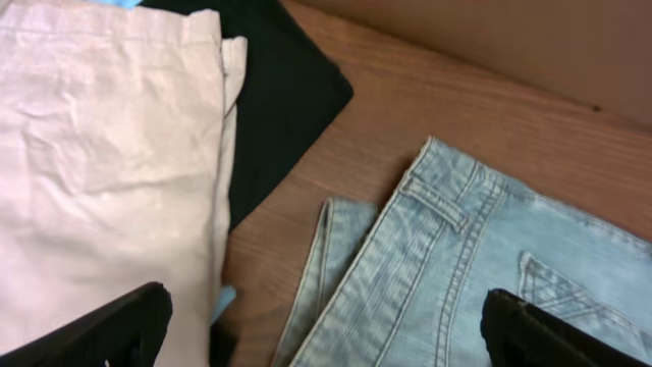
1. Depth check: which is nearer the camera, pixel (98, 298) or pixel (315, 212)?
Pixel (98, 298), by the look of it.
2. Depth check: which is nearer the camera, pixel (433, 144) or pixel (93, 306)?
Pixel (93, 306), by the look of it.
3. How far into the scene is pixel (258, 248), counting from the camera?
24.0 centimeters.
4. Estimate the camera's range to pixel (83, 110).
The depth is 23.9 centimeters.
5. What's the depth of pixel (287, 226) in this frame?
About 24.7 centimeters.
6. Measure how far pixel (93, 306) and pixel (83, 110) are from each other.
My estimate is 14.2 centimeters.
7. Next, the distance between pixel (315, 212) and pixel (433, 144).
Around 10.9 centimeters.
